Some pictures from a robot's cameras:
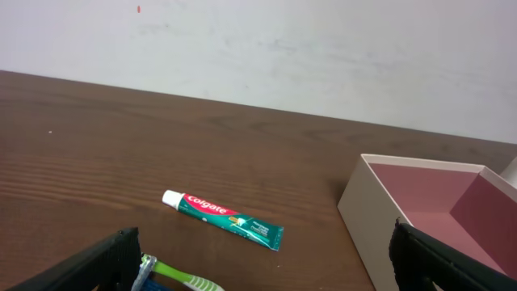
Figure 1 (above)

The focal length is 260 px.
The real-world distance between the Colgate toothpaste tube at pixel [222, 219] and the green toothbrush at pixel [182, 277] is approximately 3.0 inches.
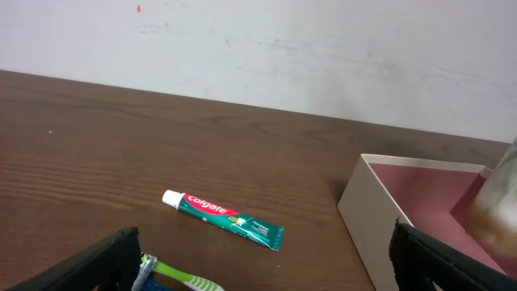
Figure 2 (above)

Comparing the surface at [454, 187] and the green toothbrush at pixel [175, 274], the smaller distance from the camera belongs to the green toothbrush at pixel [175, 274].
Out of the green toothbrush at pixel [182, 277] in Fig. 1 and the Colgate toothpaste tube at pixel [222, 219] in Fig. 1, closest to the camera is the green toothbrush.
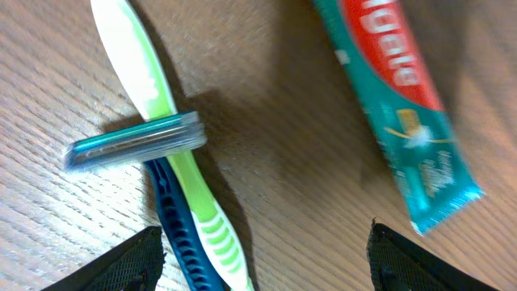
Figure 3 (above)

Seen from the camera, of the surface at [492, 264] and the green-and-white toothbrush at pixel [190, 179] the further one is the surface at [492, 264].
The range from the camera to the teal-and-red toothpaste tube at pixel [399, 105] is 3.7 inches.
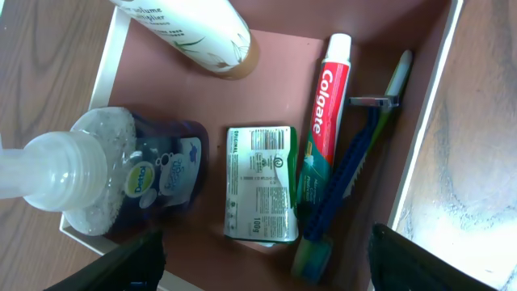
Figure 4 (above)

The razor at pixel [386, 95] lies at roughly 7.5 inches from the camera.
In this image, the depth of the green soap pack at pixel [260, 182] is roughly 7.8 inches.
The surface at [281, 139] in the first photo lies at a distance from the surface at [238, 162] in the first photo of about 4.8 inches.
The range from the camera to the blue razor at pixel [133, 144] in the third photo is 3.4 inches.
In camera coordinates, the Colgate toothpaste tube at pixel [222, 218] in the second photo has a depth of 11.8 inches.
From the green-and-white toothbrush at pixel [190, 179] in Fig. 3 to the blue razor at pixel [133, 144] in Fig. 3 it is 0.9 inches.
